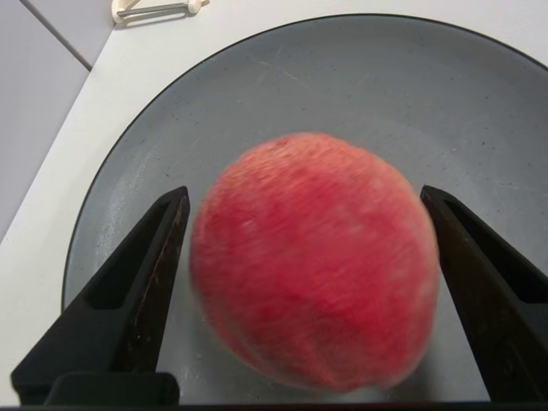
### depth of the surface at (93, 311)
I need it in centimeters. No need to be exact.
7 centimeters

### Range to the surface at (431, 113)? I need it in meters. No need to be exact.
0.16 meters

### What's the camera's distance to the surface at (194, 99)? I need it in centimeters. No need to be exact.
21 centimeters

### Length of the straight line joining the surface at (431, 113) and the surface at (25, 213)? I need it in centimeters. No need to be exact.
24 centimeters

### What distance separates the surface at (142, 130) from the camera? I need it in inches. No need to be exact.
8 inches

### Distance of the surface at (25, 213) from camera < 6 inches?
nope

